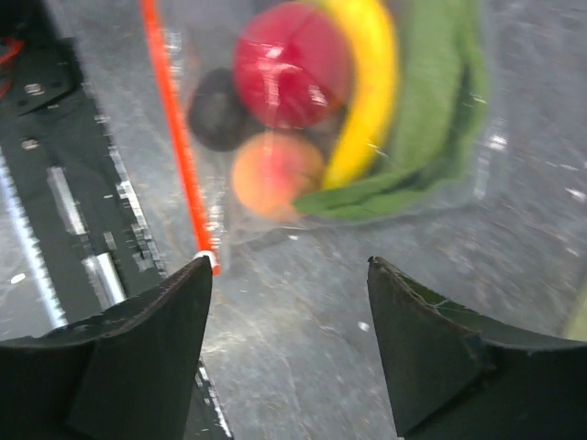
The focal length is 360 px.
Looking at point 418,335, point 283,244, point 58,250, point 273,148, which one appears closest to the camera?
point 418,335

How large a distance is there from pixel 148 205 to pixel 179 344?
10.16 inches

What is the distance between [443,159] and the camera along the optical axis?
0.767 feet

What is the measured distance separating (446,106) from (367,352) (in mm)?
206

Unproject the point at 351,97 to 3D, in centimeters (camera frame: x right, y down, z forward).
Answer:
(3.8, -8.0, 23.1)

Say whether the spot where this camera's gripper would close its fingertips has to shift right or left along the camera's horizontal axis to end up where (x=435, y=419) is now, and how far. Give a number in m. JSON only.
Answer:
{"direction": "right", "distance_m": 0.034}

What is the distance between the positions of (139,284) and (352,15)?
0.935 feet

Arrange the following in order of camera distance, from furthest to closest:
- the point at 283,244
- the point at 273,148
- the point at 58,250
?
the point at 58,250 → the point at 283,244 → the point at 273,148

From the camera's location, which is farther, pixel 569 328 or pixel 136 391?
pixel 569 328

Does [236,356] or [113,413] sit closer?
[113,413]

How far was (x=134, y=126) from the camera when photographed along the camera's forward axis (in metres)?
0.336

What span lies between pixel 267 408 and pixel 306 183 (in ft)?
0.680

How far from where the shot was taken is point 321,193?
255 millimetres

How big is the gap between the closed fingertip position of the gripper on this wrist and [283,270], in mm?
170

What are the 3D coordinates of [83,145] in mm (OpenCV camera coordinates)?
(-202, -73, 342)

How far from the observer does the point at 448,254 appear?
0.298m

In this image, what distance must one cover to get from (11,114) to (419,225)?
1.323 ft

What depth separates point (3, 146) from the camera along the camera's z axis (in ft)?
1.157

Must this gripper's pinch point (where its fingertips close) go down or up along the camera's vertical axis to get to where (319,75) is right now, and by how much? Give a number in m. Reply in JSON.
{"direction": "up", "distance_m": 0.107}

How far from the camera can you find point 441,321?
82 mm

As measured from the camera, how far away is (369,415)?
0.308 metres

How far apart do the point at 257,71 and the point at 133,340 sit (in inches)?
7.62

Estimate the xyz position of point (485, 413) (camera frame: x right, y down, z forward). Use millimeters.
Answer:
(35, 35, 64)

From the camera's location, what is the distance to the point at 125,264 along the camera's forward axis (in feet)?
1.106

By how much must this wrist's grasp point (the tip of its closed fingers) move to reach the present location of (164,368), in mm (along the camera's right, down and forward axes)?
(-32, 21, -57)

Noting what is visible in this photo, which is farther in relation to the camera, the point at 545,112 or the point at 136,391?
the point at 545,112

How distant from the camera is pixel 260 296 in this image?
321 mm
